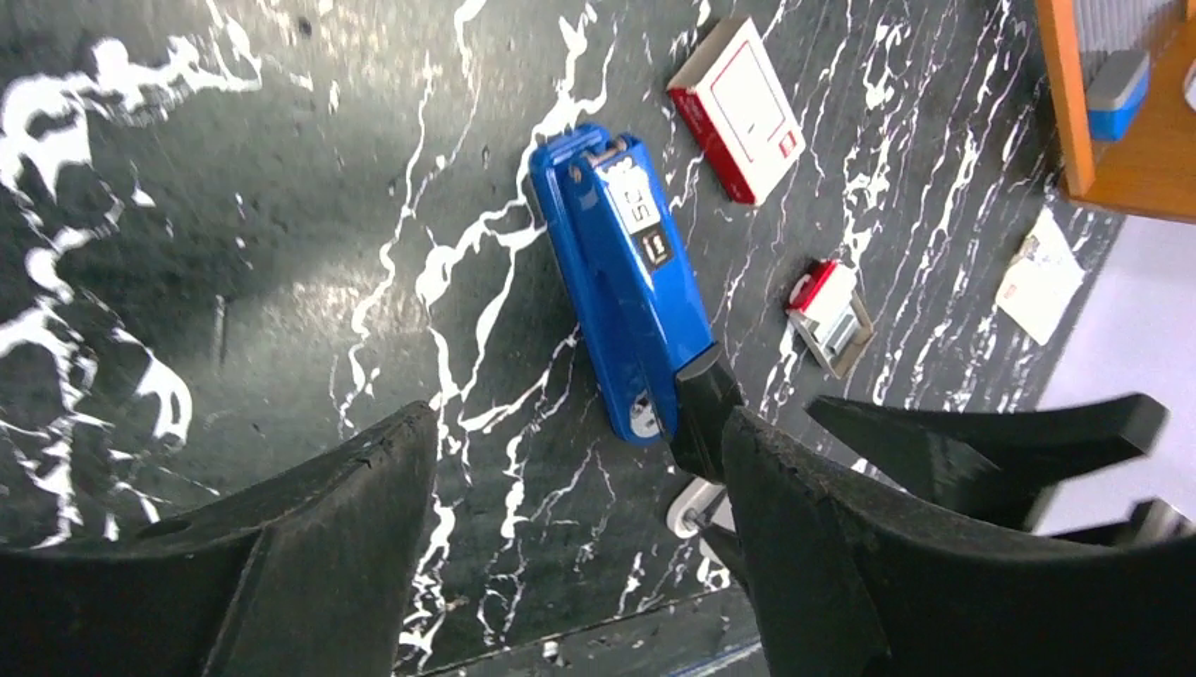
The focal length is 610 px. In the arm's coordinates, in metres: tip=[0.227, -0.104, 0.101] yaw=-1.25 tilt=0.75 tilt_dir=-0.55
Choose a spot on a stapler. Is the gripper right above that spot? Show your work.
Stapler: at (666, 381)
Spot straight below the gripper: (431, 309)
Error right in the image ≈ 0.071 m
Error up in the image ≈ -0.030 m
Image right, in the arm's axes = (cos(yaw), sin(yaw)) = (cos(-1.25), sin(-1.25)) = (0.315, -0.949)
Image up, in the arm's axes = (-sin(yaw), cos(yaw)) = (0.949, 0.315)
Move = error right · image right + error up · image up = 0.071 · (0.315, -0.949) + (-0.030) · (0.949, 0.315) = (-0.006, -0.077) m
Target = tip + move = (0.227, -0.104) + (-0.006, -0.077) = (0.221, -0.181) m
Length of the move = √((-0.006)² + (-0.077)²) = 0.077 m
Lined up (within 0.02 m)? 0.077 ≥ 0.02, so no
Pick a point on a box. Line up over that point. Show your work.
Box: at (724, 88)
Spot straight below the gripper: (431, 309)
Error right in the image ≈ 0.120 m
Error up in the image ≈ 0.072 m
Image right, in the arm's axes = (cos(yaw), sin(yaw)) = (cos(-1.25), sin(-1.25)) = (0.315, -0.949)
Image up, in the arm's axes = (-sin(yaw), cos(yaw)) = (0.949, 0.315)
Move = error right · image right + error up · image up = 0.120 · (0.315, -0.949) + 0.072 · (0.949, 0.315) = (0.106, -0.091) m
Target = tip + move = (0.227, -0.104) + (0.106, -0.091) = (0.333, -0.195) m
Length of the move = √(0.106² + (-0.091)²) = 0.140 m
Lined up before moving (within 0.02 m)? 0.140 ≥ 0.02, so no
